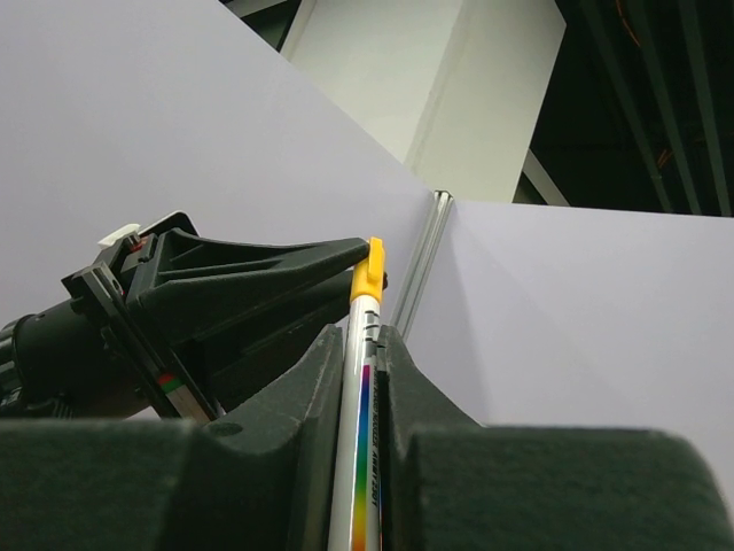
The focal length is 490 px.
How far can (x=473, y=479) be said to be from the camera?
32 mm

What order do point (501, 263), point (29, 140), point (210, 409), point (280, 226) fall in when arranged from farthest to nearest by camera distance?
1. point (501, 263)
2. point (280, 226)
3. point (29, 140)
4. point (210, 409)

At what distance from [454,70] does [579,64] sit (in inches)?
50.52

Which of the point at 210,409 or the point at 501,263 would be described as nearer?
the point at 210,409

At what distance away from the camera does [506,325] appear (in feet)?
2.764

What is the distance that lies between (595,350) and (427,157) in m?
0.805

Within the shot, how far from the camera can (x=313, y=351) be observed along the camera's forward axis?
0.118 m

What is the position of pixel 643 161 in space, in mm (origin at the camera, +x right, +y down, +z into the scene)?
(1616, -665, 2803)

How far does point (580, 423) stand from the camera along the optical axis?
2.341 ft

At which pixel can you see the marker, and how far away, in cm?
[361, 402], 10.7 cm

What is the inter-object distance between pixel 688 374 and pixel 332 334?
0.693 meters

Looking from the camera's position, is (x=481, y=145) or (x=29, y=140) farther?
(x=481, y=145)

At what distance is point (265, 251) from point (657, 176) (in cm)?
323.6

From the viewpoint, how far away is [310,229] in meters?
0.790

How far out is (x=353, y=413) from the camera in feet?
0.341

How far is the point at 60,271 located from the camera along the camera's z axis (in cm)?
54.4

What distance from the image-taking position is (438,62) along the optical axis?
1.387 m

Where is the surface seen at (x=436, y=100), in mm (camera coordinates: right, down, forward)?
(199, -498, 1392)
